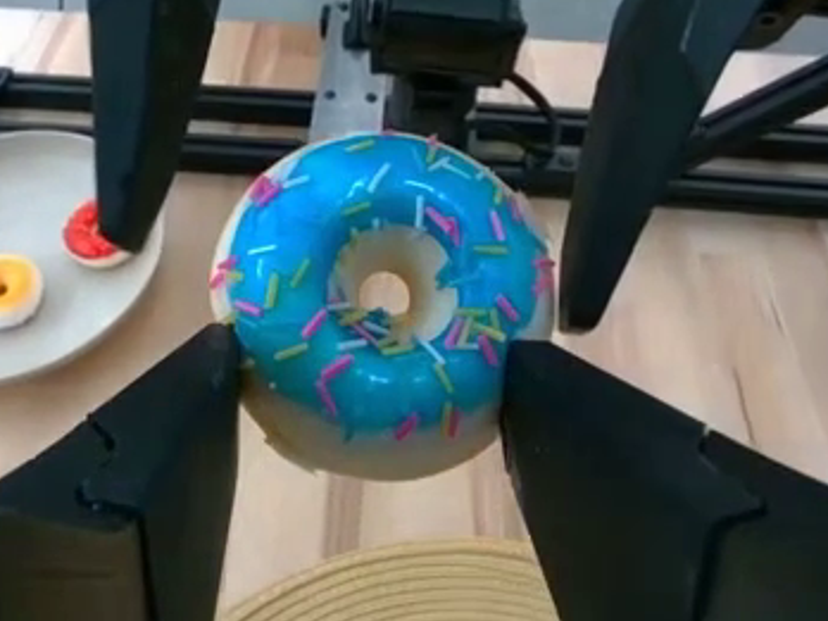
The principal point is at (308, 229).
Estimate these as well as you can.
Estimate where the blue-iced donut is relative to the camera in 3D, returning x, y, z in cm with axes x forward, y right, z up.
9.8, 0.8, -2.0
